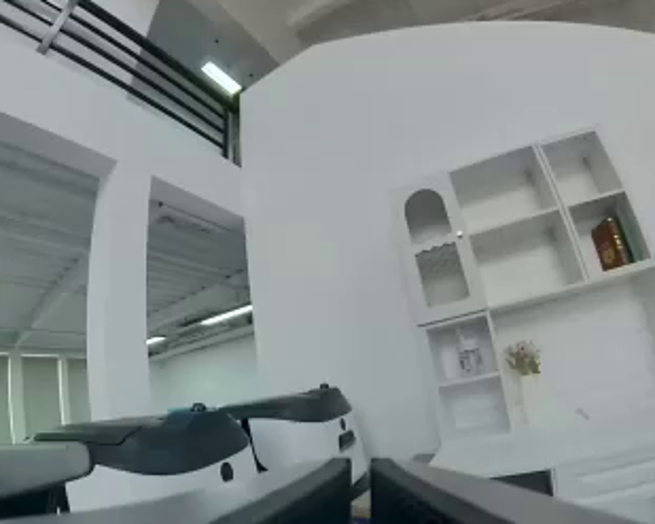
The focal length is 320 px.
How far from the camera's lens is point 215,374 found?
5224mm

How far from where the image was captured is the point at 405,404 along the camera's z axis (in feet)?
4.73

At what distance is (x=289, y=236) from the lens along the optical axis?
210.2cm

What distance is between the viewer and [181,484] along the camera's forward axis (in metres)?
0.57

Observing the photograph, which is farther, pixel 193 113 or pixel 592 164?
pixel 193 113

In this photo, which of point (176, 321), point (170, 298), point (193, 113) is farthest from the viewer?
point (176, 321)

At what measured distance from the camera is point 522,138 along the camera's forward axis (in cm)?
145.5

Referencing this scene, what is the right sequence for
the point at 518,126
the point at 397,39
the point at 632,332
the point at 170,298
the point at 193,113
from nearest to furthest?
the point at 632,332
the point at 518,126
the point at 397,39
the point at 193,113
the point at 170,298

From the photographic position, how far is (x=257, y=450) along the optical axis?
107.3 centimetres

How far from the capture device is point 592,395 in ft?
3.32

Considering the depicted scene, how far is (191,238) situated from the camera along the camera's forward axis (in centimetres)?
297.5

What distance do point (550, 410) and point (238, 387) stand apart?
4706 millimetres

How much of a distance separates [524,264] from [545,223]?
0.692 feet

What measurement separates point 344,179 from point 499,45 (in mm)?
1305

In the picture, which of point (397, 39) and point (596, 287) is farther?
point (397, 39)

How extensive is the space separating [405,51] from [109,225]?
6.944 feet

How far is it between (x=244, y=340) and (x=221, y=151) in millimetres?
3267

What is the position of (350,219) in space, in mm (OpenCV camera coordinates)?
(135, -251, 1877)

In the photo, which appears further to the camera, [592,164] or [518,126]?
[518,126]

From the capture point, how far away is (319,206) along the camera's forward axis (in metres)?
2.03

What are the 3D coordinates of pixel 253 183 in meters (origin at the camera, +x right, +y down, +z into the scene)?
(-0.571, -0.605, 2.441)

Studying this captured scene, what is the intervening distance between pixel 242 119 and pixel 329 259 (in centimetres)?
172.8

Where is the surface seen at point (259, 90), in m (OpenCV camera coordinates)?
(-0.629, -1.564, 2.766)
